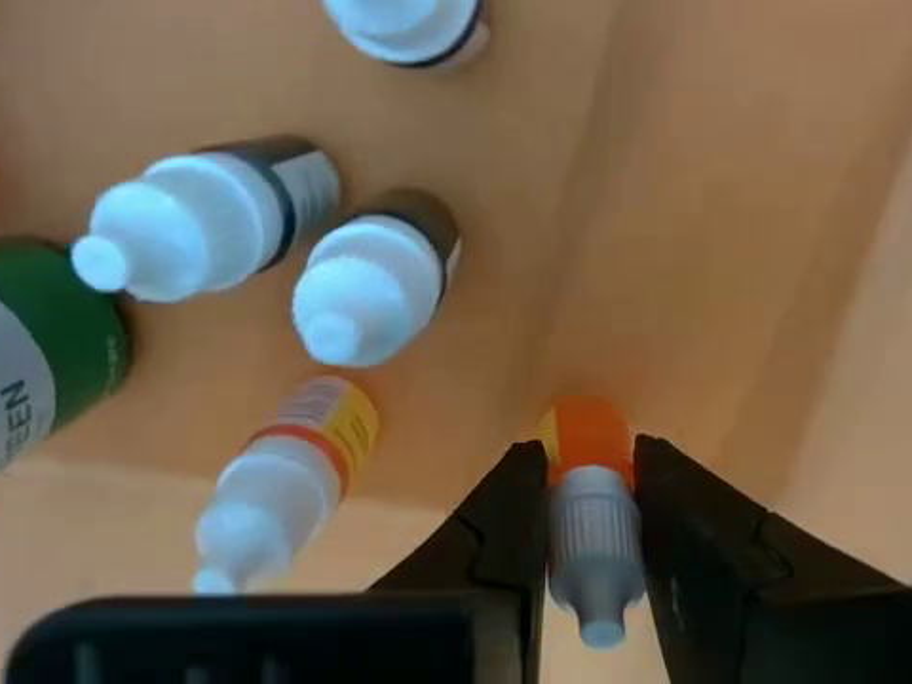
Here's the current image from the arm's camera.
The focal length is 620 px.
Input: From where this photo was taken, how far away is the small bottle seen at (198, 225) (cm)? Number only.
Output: 8
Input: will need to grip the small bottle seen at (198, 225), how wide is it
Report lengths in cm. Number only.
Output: 2
